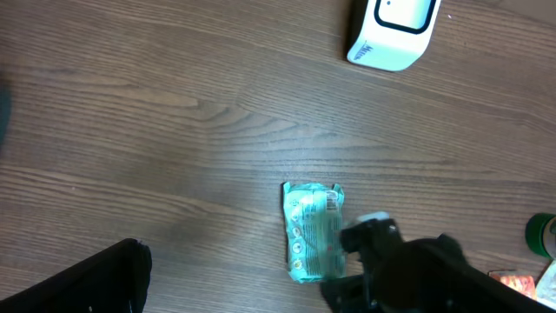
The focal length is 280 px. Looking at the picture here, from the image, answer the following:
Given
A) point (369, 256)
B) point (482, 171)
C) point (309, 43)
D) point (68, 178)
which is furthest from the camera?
point (482, 171)

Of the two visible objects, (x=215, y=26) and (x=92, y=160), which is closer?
(x=92, y=160)

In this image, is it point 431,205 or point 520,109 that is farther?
point 520,109

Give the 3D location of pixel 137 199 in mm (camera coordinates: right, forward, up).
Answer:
(-170, 338, -51)

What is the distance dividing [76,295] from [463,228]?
18.61 inches

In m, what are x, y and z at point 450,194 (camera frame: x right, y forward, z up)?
(0.250, 0.408, -0.054)

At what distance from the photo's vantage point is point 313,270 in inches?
14.06

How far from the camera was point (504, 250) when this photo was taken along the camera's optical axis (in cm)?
41.8

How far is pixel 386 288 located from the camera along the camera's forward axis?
0.168 meters

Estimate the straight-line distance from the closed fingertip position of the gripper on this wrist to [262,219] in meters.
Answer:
0.271

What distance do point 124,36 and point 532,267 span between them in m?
0.661

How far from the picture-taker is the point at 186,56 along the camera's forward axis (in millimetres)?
355

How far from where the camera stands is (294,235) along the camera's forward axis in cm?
35.9

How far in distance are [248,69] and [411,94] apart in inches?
9.22

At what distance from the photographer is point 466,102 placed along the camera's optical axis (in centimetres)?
42.0

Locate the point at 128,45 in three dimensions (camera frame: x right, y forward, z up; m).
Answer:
(-0.186, 0.344, 0.137)

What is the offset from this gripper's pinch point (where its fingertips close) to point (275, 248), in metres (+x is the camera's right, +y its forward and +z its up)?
(-0.003, 0.267, -0.083)

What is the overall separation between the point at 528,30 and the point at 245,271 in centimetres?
56.6

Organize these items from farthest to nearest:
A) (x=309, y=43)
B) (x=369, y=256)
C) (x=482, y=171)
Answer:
(x=482, y=171) → (x=309, y=43) → (x=369, y=256)

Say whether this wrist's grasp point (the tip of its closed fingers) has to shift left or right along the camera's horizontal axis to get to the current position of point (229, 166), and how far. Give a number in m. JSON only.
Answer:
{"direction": "left", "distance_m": 0.061}

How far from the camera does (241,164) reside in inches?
14.17

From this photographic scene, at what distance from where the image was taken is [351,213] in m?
0.381

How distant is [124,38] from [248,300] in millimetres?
360

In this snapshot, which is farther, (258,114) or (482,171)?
(482,171)

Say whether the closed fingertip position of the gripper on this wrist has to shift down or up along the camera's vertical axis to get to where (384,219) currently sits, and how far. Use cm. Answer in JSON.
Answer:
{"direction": "down", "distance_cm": 2.7}

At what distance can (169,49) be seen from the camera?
352 millimetres

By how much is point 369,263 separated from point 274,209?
5.76 inches
